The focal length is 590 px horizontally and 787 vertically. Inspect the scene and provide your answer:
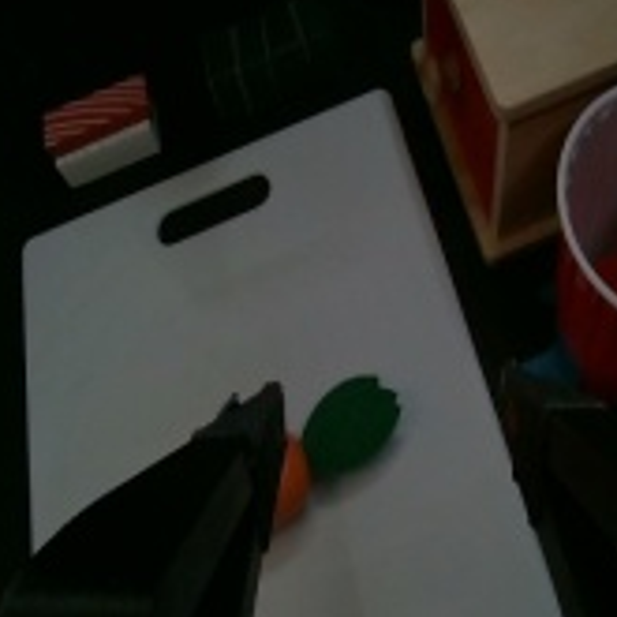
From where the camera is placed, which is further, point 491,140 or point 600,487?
point 491,140

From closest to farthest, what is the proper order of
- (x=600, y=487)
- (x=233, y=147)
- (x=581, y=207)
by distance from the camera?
1. (x=600, y=487)
2. (x=581, y=207)
3. (x=233, y=147)

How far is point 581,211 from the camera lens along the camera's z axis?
295 mm

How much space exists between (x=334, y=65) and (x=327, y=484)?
0.824ft

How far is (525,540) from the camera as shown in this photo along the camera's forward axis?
30.7 cm

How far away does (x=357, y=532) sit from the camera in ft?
1.076

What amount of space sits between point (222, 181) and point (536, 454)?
35.4cm

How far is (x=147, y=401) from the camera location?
1.266ft

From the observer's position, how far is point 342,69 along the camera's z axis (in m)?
0.467

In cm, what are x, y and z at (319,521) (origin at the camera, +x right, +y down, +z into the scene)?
(0.7, 9.1, 33.5)

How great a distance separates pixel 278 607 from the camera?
0.321 m

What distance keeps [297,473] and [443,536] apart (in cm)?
8.5

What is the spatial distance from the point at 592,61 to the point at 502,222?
98 mm

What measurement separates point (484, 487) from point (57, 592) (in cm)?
28.4

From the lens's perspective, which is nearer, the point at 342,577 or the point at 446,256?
the point at 342,577

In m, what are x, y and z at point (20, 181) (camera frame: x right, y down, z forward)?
(-0.224, -0.074, 0.482)

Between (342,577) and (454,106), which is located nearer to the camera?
(342,577)

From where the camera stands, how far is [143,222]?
44.2 centimetres

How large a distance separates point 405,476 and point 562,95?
17.6cm

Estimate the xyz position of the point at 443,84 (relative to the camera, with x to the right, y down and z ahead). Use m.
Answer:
(0.093, -0.116, 0.402)

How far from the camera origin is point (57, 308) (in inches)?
16.81

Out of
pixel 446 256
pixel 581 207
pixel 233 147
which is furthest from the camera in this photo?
pixel 233 147

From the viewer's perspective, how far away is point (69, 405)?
395 mm
